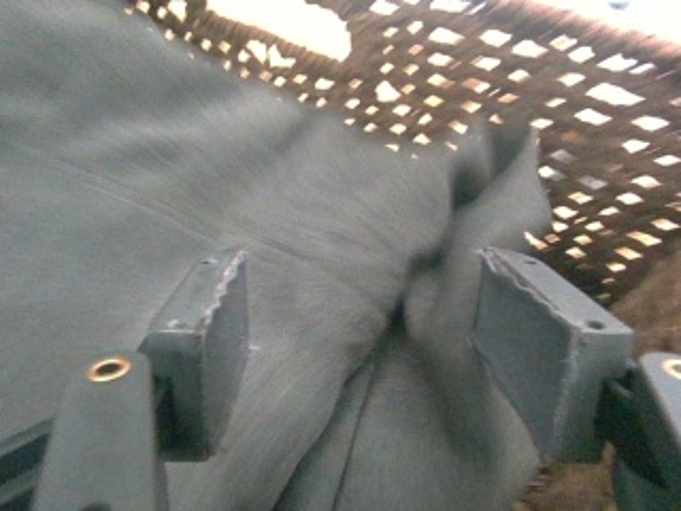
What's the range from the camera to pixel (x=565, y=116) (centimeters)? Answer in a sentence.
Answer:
The camera's distance to pixel (x=565, y=116) comes out to 16.8 cm.
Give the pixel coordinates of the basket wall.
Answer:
(x=620, y=128)
